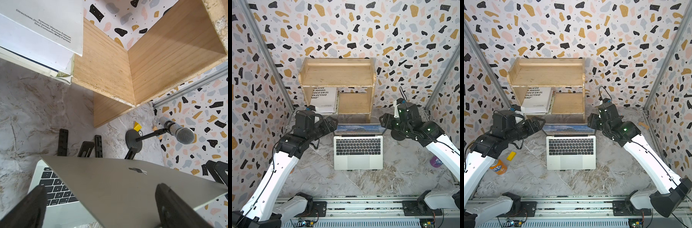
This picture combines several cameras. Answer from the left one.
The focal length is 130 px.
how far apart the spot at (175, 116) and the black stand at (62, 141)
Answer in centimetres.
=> Just about 72 centimetres.
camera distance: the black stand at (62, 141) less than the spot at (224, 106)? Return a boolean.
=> True
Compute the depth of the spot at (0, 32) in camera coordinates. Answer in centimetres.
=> It's about 14 centimetres away.
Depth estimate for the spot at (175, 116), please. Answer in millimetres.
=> Somewhere near 854 millimetres.
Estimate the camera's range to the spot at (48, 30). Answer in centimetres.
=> Estimated at 15 centimetres.
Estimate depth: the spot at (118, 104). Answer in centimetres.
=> Somewhere near 42 centimetres.
